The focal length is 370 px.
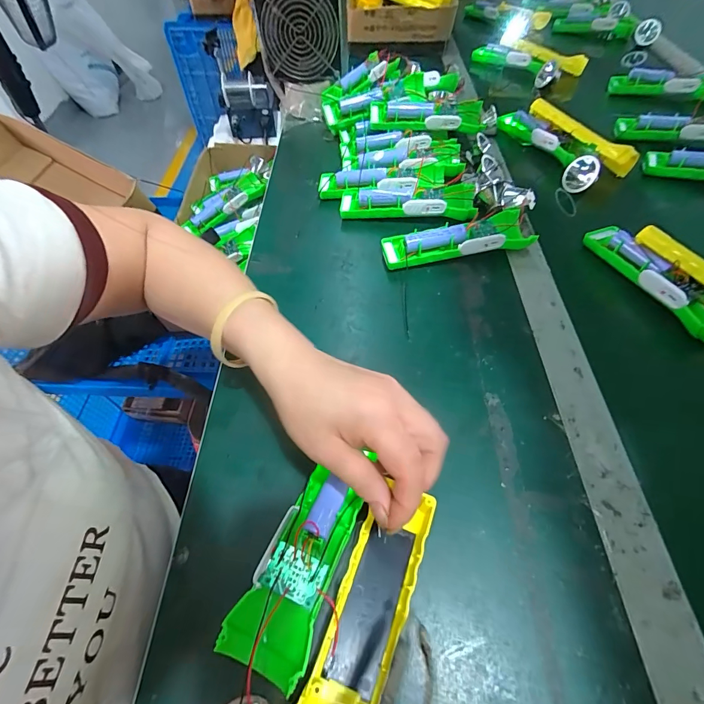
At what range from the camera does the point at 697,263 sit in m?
0.357

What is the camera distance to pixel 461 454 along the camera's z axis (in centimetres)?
29.7

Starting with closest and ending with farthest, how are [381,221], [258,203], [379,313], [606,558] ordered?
[606,558] < [379,313] < [381,221] < [258,203]

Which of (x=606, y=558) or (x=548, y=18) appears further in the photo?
(x=548, y=18)

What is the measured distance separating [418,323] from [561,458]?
0.556ft

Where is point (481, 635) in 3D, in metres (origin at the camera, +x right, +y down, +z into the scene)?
(0.080, 0.177, 0.229)

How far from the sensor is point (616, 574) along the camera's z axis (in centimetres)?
24.4

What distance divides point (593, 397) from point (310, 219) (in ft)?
1.220

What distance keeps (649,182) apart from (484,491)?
54.3 cm

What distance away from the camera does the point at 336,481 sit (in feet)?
0.821

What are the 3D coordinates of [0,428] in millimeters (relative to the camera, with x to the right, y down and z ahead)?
(-151, 33, 154)

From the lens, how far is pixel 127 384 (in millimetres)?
555

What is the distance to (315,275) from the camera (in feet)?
1.356

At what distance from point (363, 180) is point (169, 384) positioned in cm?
40.8

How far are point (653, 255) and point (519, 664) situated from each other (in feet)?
1.279

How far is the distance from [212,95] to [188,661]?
236.4 centimetres

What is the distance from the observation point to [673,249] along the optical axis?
1.213 feet

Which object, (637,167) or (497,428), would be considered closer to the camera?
(497,428)

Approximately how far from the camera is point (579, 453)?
0.956 feet

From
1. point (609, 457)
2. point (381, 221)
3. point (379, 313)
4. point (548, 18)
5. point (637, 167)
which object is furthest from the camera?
point (548, 18)

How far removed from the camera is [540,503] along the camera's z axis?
270 millimetres

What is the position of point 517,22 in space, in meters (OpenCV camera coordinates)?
(0.420, -0.838, 0.937)

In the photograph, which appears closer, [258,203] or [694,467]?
[694,467]
